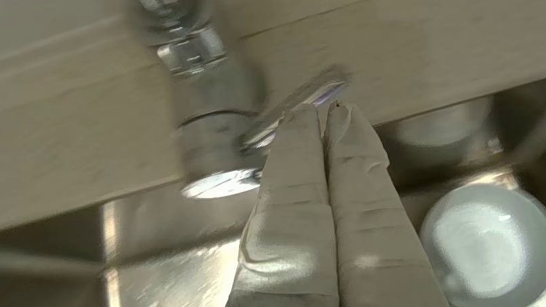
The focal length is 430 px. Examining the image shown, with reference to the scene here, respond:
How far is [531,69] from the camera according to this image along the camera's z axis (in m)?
0.28

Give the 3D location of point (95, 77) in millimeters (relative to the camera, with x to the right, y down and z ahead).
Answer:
(-135, -58, 331)

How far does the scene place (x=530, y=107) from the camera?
0.32 meters

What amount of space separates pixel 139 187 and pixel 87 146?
5.4 cm

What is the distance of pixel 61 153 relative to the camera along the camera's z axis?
12.85 inches

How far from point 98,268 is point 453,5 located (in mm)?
445

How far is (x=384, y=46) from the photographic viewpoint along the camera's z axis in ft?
0.98

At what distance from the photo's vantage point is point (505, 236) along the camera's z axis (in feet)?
1.42

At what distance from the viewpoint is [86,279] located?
1.600 feet

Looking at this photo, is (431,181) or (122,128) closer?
(122,128)

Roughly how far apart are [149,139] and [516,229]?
1.187ft

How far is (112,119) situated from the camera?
1.062ft

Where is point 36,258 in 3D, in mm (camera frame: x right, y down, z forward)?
(-225, 100, 415)

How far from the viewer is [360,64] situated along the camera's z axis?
0.980 ft

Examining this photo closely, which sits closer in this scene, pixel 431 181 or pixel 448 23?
pixel 448 23

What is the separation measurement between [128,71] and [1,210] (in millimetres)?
141

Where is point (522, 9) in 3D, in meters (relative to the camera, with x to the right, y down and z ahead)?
(0.167, -0.096, 0.284)

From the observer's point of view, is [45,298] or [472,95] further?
[45,298]

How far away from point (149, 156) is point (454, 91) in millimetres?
215

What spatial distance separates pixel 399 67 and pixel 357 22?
0.147ft

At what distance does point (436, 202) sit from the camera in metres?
0.45
